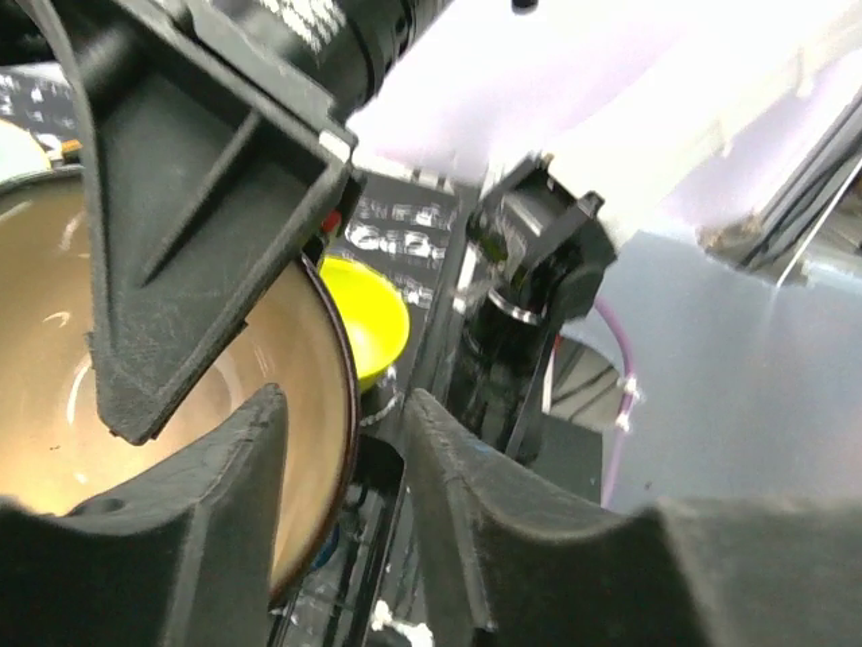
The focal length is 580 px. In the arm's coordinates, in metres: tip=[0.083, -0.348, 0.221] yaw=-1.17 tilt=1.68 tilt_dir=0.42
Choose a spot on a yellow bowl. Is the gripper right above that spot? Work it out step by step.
Yellow bowl: at (365, 295)
Where the gripper would land: (343, 398)
Error right in the image ≈ 0.037 m
Error up in the image ≈ 0.230 m
Image right, in the arm's axes = (cos(yaw), sin(yaw)) = (cos(-1.17), sin(-1.17)) = (0.390, -0.921)
Image up, in the arm's axes = (-sin(yaw), cos(yaw)) = (0.921, 0.390)
Move = error right · image right + error up · image up = 0.037 · (0.390, -0.921) + 0.230 · (0.921, 0.390) = (0.226, 0.056) m
Goal = tip + move = (0.083, -0.348) + (0.226, 0.056) = (0.309, -0.292) m
Length of the move = √(0.226² + 0.056²) = 0.233 m
Lined up (within 0.02 m)? 0.233 ≥ 0.02, so no
